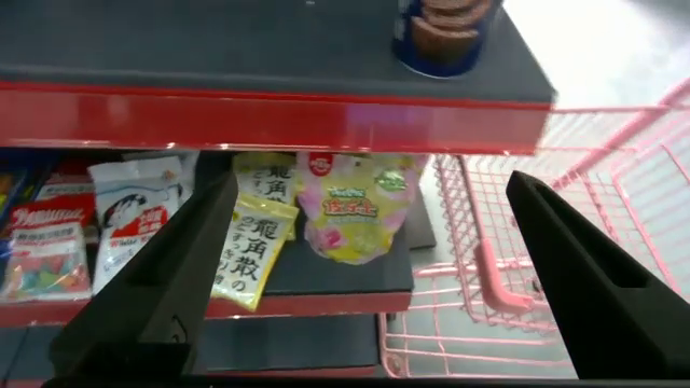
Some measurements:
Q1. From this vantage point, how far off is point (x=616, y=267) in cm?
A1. 8.6 centimeters

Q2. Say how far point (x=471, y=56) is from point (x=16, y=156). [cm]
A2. 77.6 centimeters

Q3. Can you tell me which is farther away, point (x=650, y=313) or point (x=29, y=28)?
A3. point (x=29, y=28)

